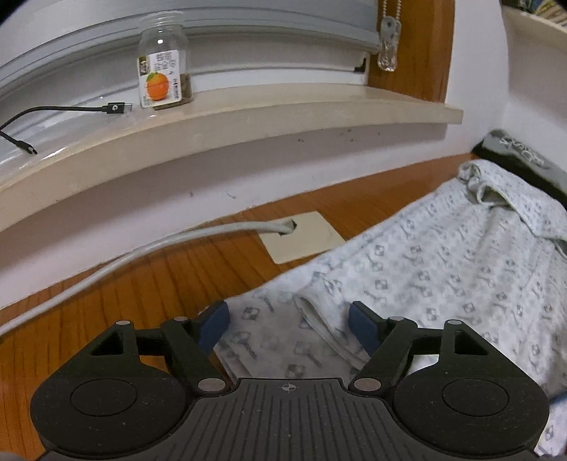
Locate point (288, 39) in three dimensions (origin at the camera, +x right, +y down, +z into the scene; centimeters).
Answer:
(-0.1, -25.1, 25.8)

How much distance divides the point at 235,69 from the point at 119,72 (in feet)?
0.44

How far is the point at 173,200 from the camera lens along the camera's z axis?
0.21 meters

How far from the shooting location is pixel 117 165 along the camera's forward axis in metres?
0.13

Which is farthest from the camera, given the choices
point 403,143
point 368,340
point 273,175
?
point 403,143

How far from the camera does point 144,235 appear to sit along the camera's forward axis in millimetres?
211

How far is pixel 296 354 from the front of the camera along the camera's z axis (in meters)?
0.14

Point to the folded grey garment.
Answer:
(521, 156)

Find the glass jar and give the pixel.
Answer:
[164,67]

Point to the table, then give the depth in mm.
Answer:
(149, 277), 190 mm

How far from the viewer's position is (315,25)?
0.784 ft

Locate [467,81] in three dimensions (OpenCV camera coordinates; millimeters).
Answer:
(358, -323, 368)

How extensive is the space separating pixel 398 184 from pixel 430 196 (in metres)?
0.06

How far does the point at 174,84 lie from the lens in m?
0.17

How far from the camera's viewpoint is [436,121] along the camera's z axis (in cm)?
31.0

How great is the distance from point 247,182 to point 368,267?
0.450 feet

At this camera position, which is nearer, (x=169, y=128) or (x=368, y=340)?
(x=368, y=340)

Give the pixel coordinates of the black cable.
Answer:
(113, 108)

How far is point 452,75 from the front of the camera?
32.8cm

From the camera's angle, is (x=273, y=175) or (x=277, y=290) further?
(x=273, y=175)

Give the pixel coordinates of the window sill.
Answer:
(248, 117)

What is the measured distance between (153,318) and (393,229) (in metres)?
0.21
